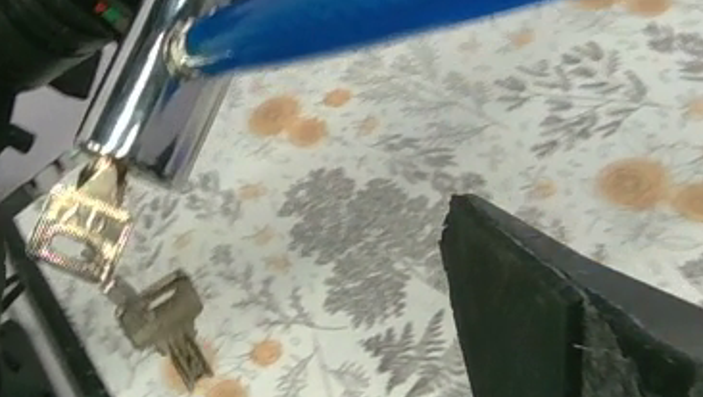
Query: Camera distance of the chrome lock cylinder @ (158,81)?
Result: Roughly 16 centimeters.
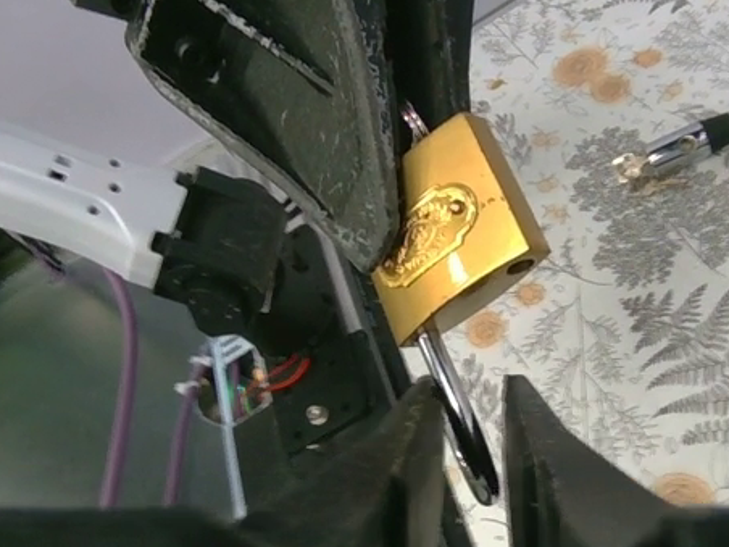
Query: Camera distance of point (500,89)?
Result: Roughly 59 centimeters.
